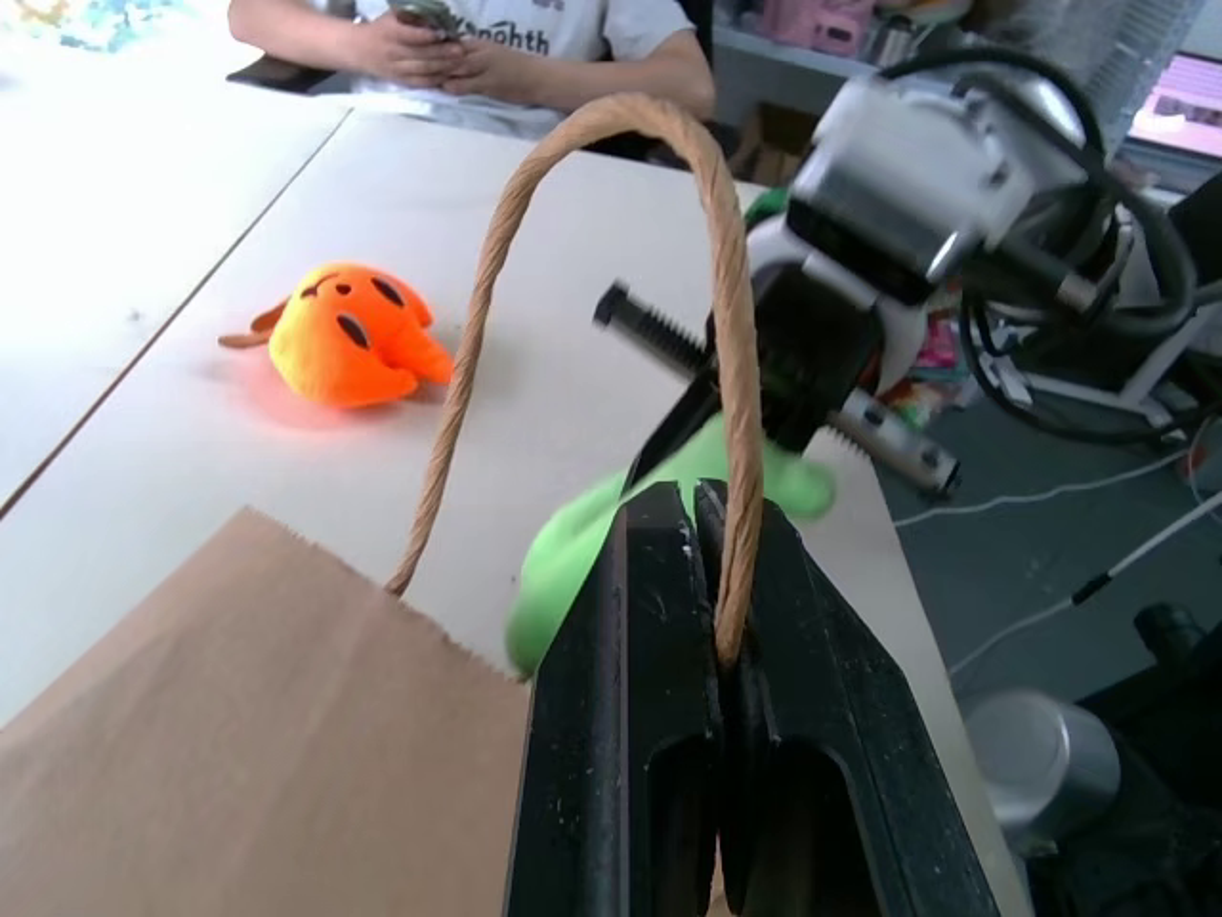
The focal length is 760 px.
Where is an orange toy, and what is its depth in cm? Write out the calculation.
Location: (350, 344)
Edges: (298, 289), (379, 402)
Size in pixels = √((379 - 298)² + (402 - 289)²) = 139 px
True size ≈ 6.9 cm
Distance from the camera = focal length × true size / size in pixels = 760 × 6.9 / 139 = 37.7 cm
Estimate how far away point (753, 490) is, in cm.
6.7
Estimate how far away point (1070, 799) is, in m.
0.412
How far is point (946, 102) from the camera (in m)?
0.200
